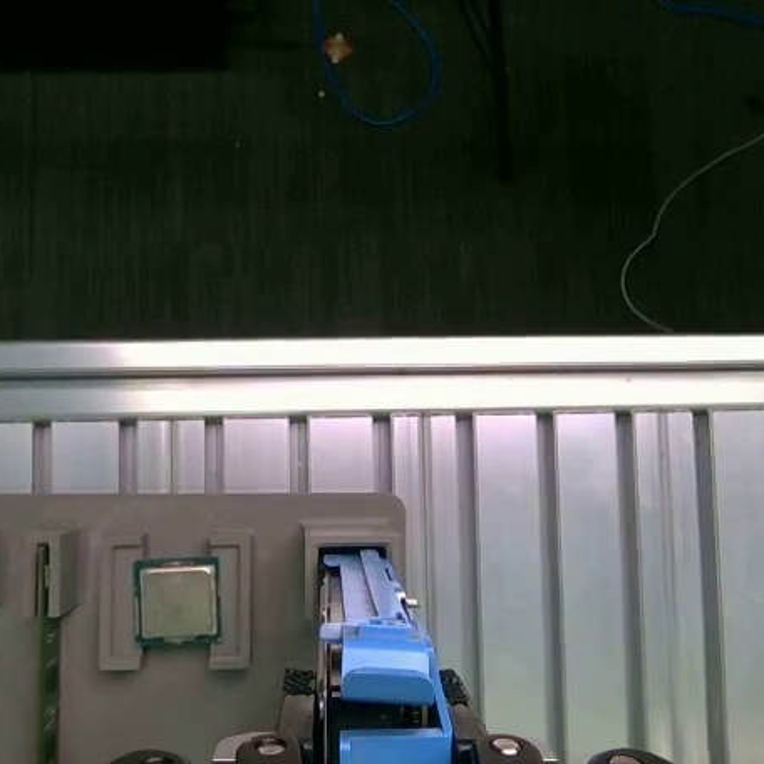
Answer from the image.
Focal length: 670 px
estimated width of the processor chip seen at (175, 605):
36 millimeters
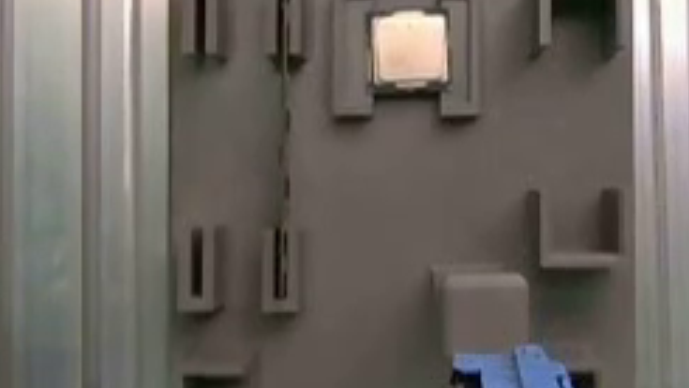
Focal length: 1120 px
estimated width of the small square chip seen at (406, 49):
33 millimeters
